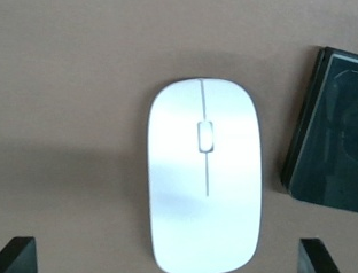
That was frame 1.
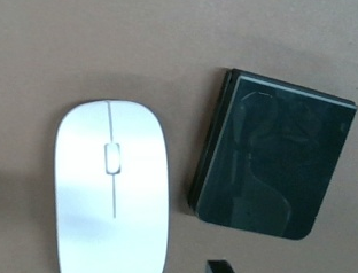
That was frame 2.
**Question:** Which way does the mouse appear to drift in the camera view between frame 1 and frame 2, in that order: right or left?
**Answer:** left

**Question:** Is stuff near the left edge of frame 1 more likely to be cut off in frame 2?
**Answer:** yes

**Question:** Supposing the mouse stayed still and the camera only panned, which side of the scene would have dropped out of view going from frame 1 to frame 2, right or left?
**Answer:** left

